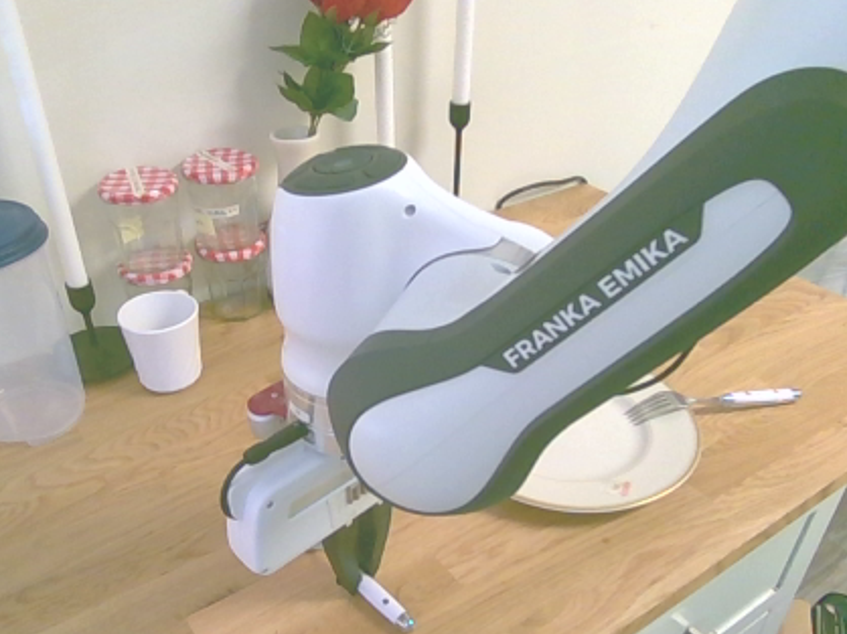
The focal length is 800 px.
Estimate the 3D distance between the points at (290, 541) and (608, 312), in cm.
29.5
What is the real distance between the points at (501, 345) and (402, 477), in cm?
7.9
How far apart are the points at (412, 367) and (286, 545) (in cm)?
22.7
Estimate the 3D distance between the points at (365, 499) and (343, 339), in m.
0.16
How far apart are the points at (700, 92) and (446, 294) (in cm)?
14.0
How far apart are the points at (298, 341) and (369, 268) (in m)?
0.07
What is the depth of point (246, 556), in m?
0.51
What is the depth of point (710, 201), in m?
0.27
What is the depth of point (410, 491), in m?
0.36
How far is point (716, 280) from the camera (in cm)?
27.9
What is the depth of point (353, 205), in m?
0.40
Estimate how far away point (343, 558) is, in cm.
59.7
